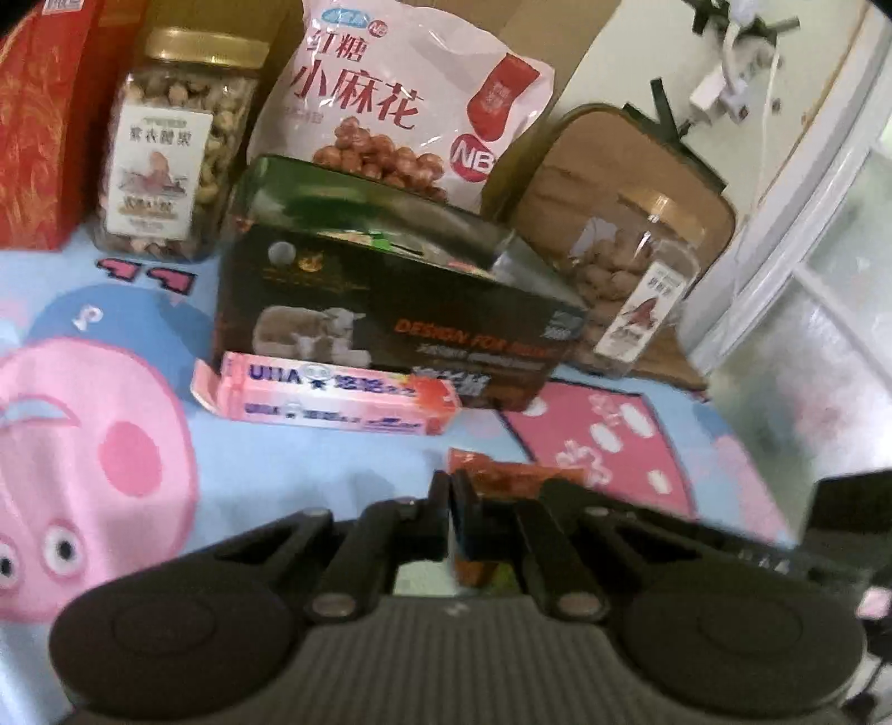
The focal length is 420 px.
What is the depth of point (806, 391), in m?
0.440
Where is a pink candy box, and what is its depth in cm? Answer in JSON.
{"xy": [329, 399], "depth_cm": 17.6}
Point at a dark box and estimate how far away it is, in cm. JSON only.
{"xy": [391, 313], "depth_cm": 18.5}
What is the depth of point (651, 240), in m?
0.294
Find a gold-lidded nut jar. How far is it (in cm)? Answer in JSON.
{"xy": [173, 151], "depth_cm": 17.1}
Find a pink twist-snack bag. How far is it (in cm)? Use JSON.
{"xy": [402, 106], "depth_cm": 24.5}
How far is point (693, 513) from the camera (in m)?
0.281
